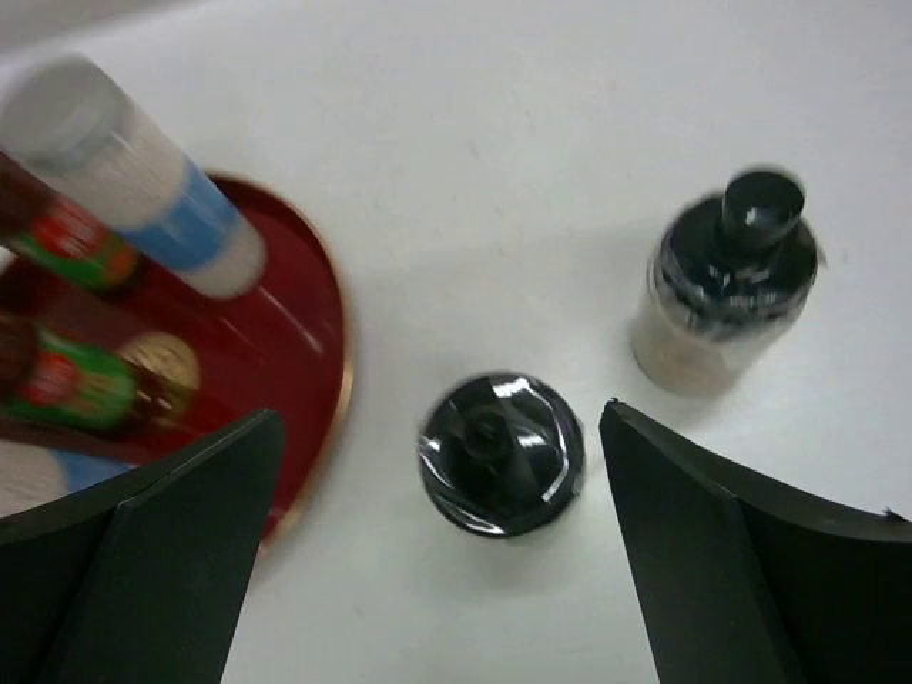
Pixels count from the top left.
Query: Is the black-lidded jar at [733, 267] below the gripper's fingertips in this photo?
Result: No.
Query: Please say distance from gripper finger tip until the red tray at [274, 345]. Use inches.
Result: 9.5 inches.
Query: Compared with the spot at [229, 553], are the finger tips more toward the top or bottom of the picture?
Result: Top.
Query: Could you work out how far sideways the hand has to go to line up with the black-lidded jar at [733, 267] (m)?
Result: Right by 0.110 metres.
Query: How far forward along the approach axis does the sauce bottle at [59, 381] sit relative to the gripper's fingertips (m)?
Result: 0.097 metres.
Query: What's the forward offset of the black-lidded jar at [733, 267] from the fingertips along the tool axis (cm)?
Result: 7.8 centimetres.
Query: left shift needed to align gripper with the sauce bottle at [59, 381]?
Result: Yes.
